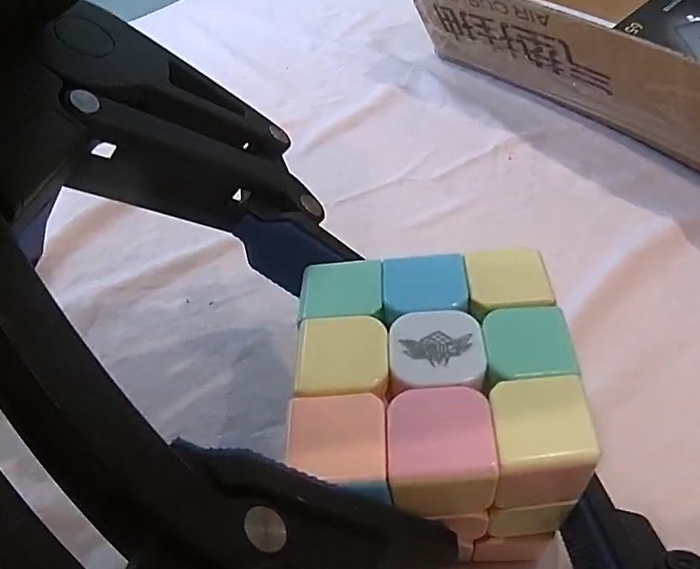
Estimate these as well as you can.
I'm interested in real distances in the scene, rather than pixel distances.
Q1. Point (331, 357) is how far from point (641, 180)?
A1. Approx. 21.4 centimeters

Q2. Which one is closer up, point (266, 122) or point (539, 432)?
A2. Point (539, 432)

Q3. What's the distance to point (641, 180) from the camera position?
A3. Approx. 23.4 centimeters

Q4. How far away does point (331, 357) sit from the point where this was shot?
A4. Approx. 10.2 centimeters

